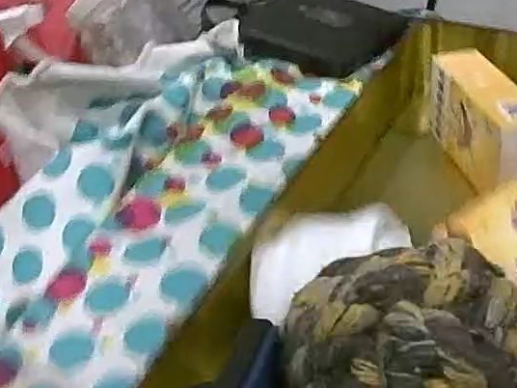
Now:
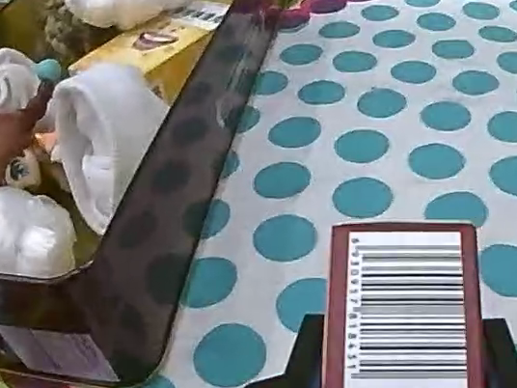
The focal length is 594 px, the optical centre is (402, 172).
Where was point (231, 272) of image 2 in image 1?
out of view
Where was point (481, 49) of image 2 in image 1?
out of view
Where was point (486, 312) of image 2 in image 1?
out of view
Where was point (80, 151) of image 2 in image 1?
out of view
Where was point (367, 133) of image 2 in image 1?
out of view
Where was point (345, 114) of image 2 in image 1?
out of view
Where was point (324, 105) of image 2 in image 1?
out of view
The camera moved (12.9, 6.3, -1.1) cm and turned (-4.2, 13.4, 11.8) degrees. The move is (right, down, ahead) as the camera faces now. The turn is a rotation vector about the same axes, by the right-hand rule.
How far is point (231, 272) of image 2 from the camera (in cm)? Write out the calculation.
Match in image 1: out of view, so can't triangulate
Estimated depth: about 20.8 cm
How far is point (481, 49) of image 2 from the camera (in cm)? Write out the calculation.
Match in image 1: out of view, so can't triangulate
Estimated depth: about 33.5 cm
